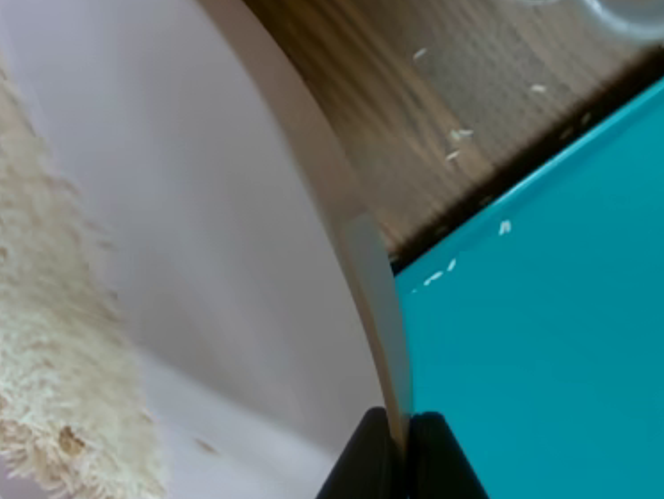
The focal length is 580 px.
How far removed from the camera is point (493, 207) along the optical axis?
246 mm

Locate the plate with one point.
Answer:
[205,266]

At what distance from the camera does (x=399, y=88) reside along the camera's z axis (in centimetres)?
23.2

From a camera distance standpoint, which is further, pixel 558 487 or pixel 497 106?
pixel 558 487

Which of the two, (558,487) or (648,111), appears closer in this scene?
(648,111)

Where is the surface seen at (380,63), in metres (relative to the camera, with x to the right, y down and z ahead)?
(0.019, -0.074, 0.228)

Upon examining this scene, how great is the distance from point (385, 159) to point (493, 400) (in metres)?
0.14

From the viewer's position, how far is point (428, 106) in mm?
234

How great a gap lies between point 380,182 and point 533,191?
0.219ft

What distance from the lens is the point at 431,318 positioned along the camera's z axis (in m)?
0.28

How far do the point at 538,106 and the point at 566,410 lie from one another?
0.554 feet

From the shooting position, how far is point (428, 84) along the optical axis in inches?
9.07

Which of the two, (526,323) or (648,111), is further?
(526,323)

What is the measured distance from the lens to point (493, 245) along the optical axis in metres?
0.26

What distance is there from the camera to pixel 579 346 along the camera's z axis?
282mm

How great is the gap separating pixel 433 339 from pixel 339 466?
0.22 metres

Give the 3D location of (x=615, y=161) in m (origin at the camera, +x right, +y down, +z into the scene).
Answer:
(0.122, -0.038, 0.235)

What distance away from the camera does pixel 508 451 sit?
31.9 cm
